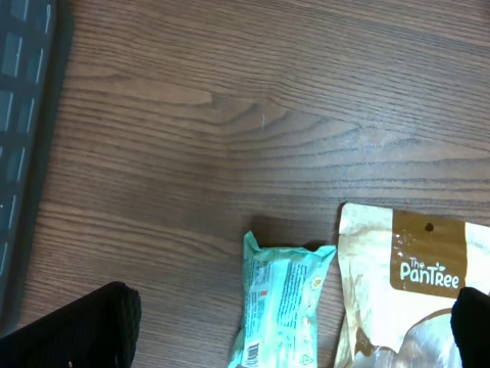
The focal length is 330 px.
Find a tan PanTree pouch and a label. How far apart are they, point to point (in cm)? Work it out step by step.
Tan PanTree pouch: at (412, 256), depth ≈ 27.4 cm
Label: at (429, 238), depth ≈ 28.2 cm
Difference in the image plane ≈ 2.1 cm
Depth difference = 28.2 - 27.4 = 0.8 cm
Straight-line distance = sqrt(difference in the image plane^2 + depth difference^2) = sqrt(2.1^2 + 0.8^2) = 2.2 cm
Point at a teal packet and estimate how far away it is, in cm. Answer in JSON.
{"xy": [284, 271], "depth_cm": 26.7}
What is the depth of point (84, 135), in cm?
28.6
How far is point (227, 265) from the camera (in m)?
0.297
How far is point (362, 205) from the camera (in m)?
0.291
